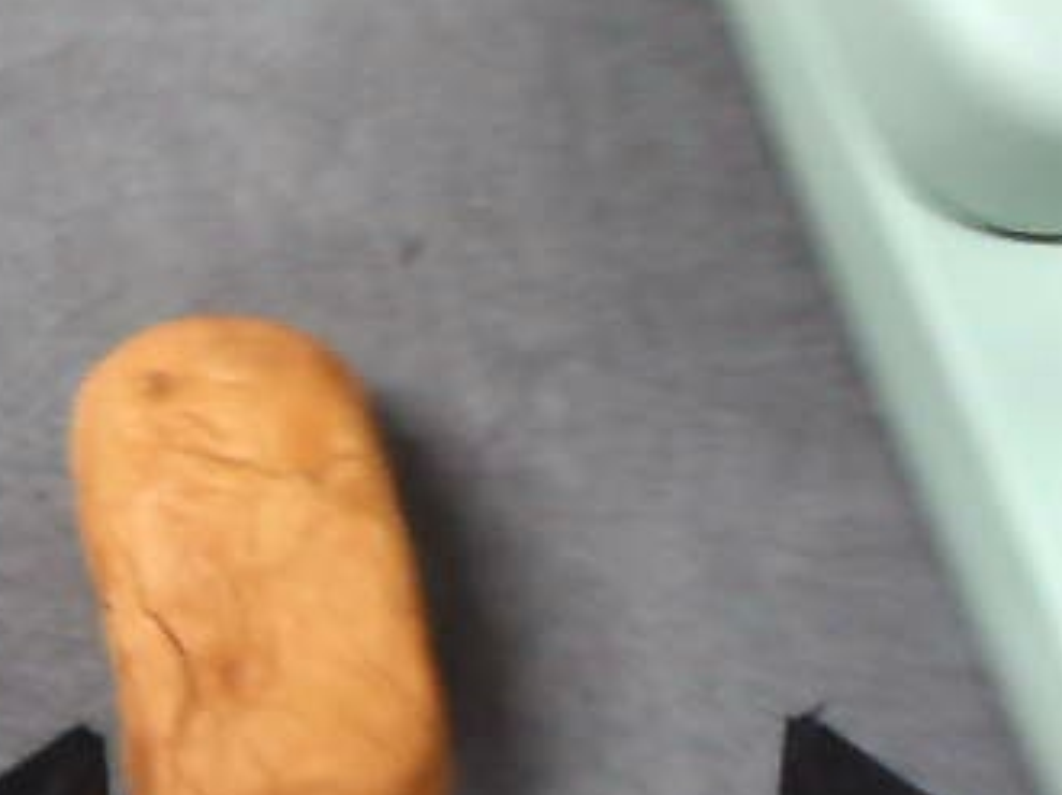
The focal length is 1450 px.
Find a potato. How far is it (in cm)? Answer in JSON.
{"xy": [239, 516], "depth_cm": 20.6}
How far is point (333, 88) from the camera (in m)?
0.29
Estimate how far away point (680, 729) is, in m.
0.25
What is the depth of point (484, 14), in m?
0.29
